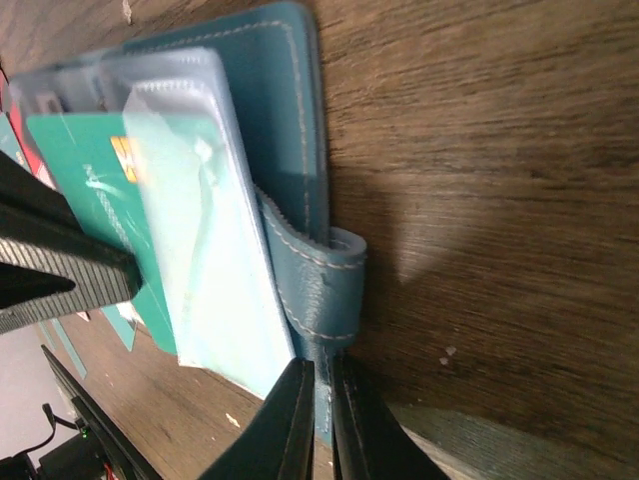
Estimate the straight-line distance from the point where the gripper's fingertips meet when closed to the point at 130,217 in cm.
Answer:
6.4

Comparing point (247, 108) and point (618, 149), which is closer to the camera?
point (618, 149)

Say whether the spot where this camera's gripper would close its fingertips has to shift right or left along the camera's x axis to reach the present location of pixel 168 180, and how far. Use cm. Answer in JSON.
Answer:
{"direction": "left", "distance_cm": 3.4}

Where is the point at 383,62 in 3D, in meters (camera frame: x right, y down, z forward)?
(0.010, -0.028, 0.061)

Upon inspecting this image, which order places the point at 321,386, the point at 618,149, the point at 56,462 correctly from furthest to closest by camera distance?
the point at 56,462
the point at 321,386
the point at 618,149

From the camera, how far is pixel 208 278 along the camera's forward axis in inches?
3.78

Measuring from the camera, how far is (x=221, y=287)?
0.311 ft

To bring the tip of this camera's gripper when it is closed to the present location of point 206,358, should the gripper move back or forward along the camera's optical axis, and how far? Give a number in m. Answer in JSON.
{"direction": "forward", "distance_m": 0.022}

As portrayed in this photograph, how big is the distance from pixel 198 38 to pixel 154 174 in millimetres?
31

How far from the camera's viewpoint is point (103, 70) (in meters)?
0.10

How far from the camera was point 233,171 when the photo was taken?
7.4cm

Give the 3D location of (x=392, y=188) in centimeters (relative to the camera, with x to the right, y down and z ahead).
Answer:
(1.3, -0.9, 6.8)

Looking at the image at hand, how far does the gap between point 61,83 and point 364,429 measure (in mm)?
136

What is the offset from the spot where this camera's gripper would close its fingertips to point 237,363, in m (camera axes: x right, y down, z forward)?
(-0.024, 0.000, 0.013)

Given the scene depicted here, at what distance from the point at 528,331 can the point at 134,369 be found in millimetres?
259

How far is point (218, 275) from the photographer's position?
9.3cm

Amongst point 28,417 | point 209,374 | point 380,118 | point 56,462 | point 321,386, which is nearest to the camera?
point 380,118

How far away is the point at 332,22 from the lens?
0.06 m

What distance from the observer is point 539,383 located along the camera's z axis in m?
0.06

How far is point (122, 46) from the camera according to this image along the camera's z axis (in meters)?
0.11

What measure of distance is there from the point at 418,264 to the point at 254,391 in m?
0.07

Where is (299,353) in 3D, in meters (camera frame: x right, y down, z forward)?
(-0.004, 0.027, 0.093)

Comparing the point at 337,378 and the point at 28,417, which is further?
the point at 28,417

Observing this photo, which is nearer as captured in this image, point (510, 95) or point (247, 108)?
point (510, 95)

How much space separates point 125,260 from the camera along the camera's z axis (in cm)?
10.8

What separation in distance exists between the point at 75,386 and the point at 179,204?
0.56 metres

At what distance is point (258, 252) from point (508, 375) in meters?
0.05
